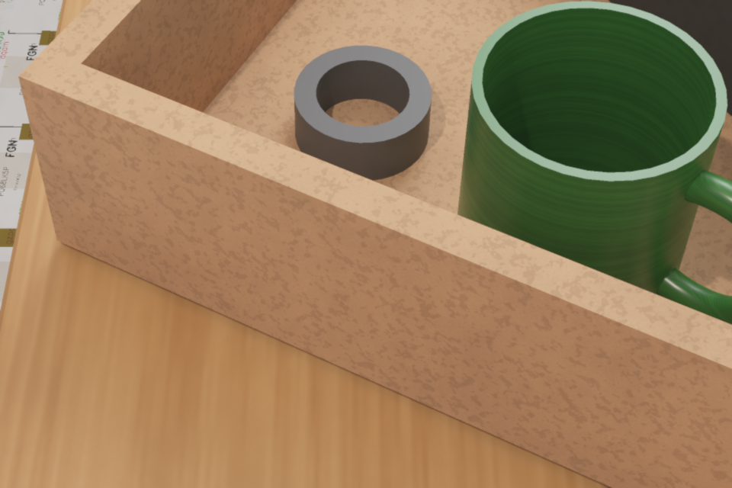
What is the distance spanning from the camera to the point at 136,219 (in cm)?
43.7

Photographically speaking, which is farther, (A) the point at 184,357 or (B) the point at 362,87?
(B) the point at 362,87

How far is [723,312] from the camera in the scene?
420 millimetres

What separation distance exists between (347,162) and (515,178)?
97 millimetres

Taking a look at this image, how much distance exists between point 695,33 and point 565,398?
0.173m

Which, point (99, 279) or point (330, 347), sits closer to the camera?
point (330, 347)

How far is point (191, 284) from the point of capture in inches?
17.66

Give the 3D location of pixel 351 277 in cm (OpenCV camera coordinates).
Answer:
(-0.4, 1.0, 40.3)

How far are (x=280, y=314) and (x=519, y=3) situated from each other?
17.9 centimetres

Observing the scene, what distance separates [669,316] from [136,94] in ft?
0.532

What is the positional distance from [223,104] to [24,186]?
1190 millimetres

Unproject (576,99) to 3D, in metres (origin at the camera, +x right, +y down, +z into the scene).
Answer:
(0.067, -0.046, 0.455)

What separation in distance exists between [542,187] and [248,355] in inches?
4.46

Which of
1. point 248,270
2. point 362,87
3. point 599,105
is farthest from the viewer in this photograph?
point 362,87

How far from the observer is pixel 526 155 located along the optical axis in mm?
386

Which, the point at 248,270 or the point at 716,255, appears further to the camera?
the point at 716,255

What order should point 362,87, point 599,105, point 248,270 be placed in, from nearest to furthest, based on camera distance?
point 248,270 → point 599,105 → point 362,87

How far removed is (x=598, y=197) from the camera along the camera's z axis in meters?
0.387

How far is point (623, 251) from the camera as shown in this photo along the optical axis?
0.406 m

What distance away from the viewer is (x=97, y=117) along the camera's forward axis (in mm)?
408

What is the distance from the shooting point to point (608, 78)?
1.460 feet

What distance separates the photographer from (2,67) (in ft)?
5.806

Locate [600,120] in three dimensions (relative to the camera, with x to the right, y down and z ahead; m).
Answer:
(0.076, -0.040, 0.460)
